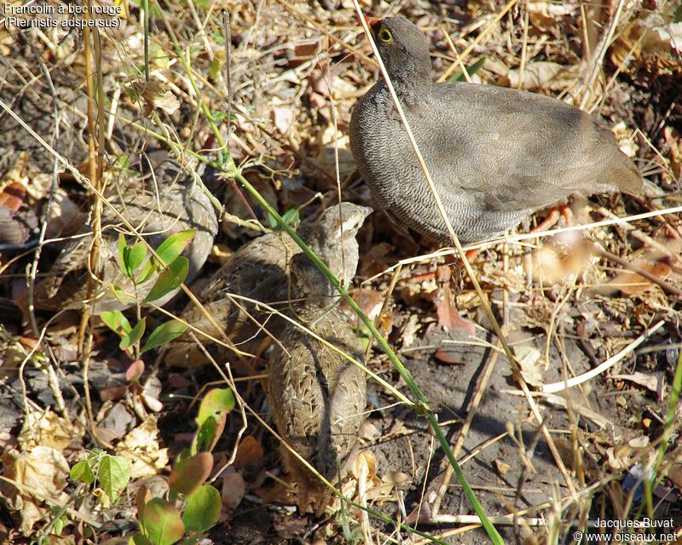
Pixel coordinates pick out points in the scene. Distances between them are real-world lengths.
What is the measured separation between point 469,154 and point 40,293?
288 cm

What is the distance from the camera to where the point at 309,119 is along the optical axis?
17.4 ft

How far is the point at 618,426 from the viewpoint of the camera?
397 cm

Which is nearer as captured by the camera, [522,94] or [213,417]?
[213,417]

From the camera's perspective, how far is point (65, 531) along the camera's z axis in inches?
132

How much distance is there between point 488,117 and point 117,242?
2583mm

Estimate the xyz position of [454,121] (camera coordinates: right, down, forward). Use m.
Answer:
(0.75, -1.00, 4.04)

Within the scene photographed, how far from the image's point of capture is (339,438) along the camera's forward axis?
3.21 m

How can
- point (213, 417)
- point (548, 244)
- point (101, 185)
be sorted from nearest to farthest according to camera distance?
point (213, 417) < point (101, 185) < point (548, 244)

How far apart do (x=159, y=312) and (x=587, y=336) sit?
3049mm

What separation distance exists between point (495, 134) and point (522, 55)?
1.56 metres

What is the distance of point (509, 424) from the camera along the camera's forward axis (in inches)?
90.2

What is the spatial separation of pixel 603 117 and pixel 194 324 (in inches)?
153

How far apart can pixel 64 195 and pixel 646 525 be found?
4.21 m

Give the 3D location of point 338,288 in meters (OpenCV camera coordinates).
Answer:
(-0.01, 0.07, 2.89)

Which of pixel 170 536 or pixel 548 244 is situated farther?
pixel 548 244

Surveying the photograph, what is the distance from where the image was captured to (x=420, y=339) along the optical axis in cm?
430

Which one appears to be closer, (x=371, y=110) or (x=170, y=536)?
(x=170, y=536)

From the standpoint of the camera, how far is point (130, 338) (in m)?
3.13

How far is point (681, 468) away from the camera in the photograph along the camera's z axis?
361 centimetres

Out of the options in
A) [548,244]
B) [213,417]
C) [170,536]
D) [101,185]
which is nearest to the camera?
[170,536]

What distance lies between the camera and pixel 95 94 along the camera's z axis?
3758 mm

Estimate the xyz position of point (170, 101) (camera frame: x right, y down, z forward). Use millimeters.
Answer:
(-842, -846, 3029)
